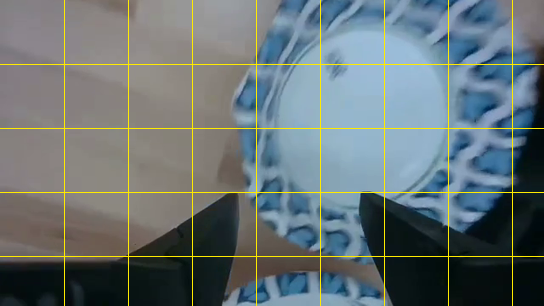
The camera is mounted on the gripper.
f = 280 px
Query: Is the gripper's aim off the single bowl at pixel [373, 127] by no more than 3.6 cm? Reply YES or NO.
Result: NO
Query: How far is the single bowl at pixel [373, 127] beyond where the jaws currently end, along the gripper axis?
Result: 10.4 cm
